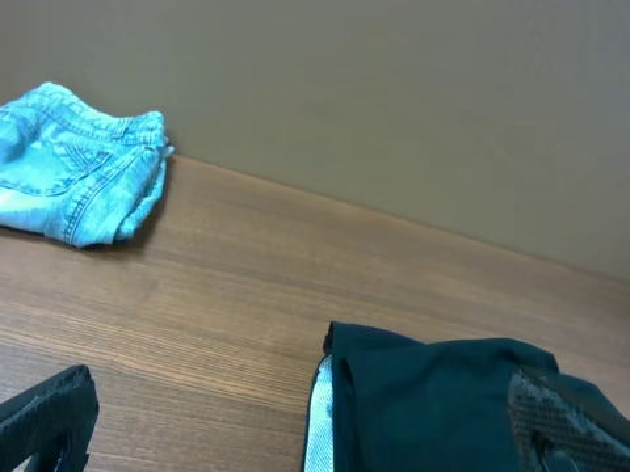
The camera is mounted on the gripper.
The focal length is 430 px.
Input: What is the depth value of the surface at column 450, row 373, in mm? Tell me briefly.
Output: The surface at column 450, row 373 sits 339mm from the camera.
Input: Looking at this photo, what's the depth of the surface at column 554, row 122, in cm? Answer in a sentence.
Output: Along the camera's viewing axis, the surface at column 554, row 122 is 56.2cm out.
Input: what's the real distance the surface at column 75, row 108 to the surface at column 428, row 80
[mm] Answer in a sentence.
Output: Going straight from the surface at column 75, row 108 to the surface at column 428, row 80 covers 438mm.
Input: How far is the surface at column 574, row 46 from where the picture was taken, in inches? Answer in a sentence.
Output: Looking through the camera, the surface at column 574, row 46 is about 20.2in away.
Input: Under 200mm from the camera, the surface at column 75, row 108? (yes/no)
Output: no
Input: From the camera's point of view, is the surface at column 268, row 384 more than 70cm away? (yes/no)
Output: no
